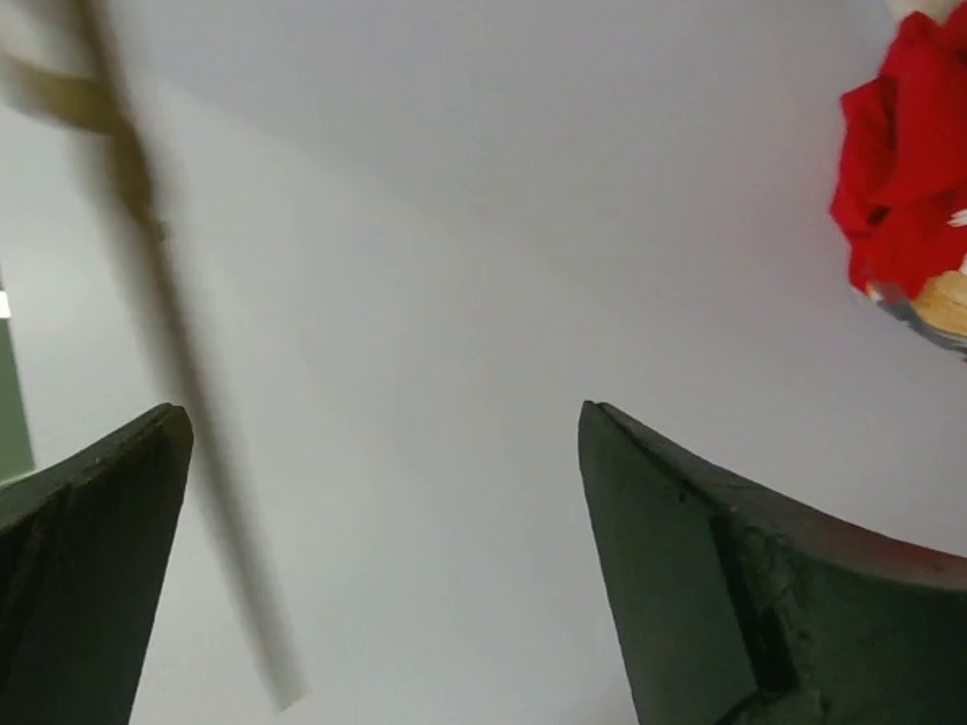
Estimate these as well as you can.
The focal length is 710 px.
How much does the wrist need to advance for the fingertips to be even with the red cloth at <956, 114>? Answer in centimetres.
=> Around 26.0 cm forward.
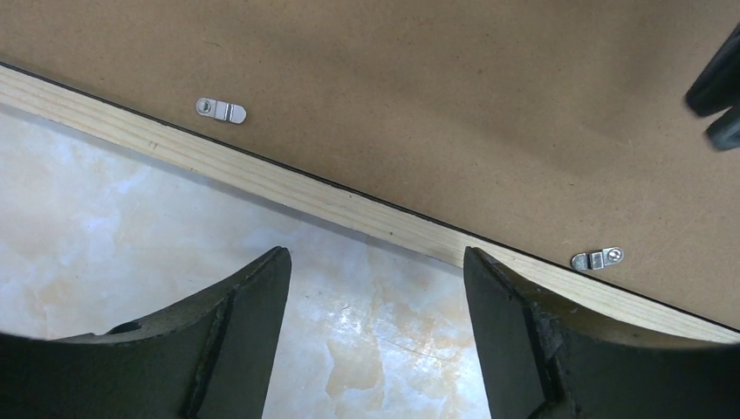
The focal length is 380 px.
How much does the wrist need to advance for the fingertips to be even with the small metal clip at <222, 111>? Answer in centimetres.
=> Around 5.7 cm forward.
